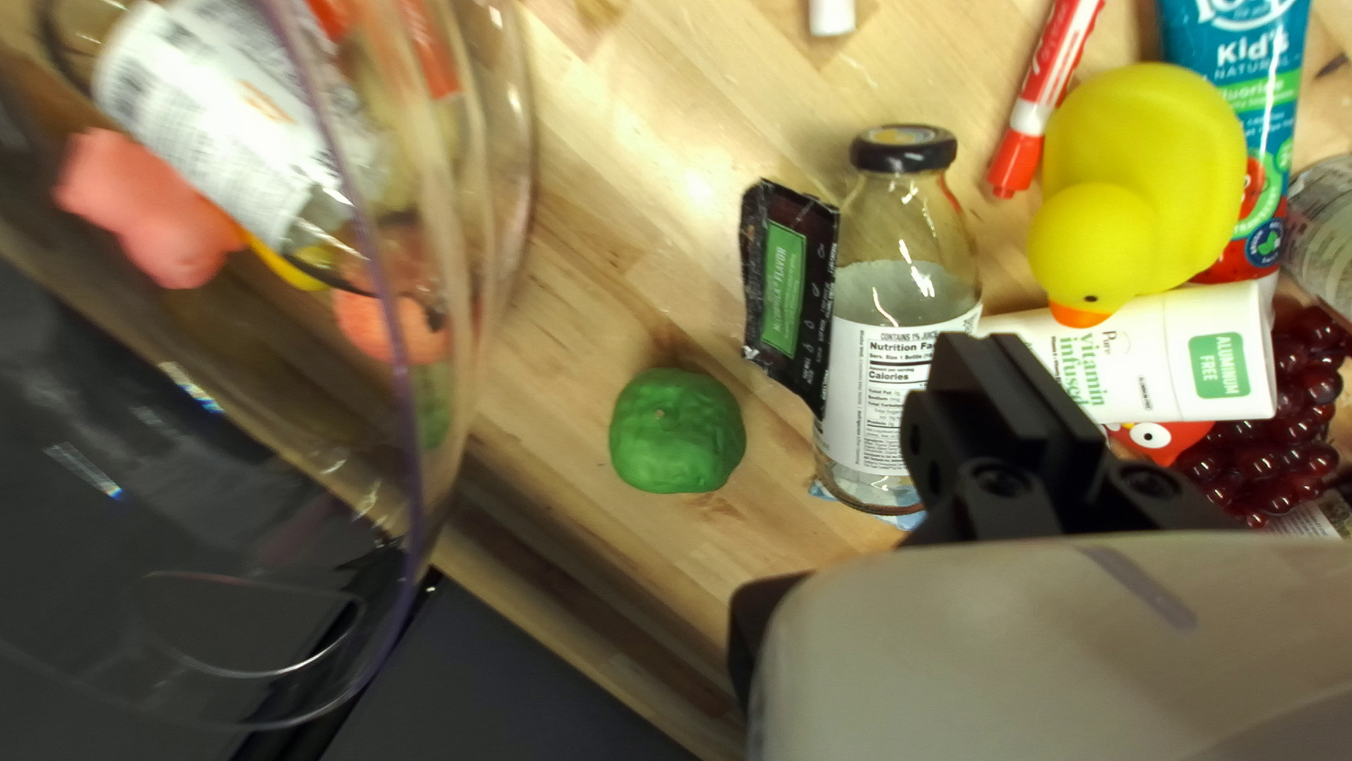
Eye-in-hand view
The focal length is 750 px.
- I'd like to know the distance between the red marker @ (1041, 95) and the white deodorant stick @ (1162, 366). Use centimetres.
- 12.0 cm
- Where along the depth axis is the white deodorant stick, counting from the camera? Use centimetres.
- 30.4 cm
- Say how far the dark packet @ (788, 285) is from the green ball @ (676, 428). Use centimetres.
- 9.3 cm
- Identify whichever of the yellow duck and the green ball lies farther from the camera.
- the green ball
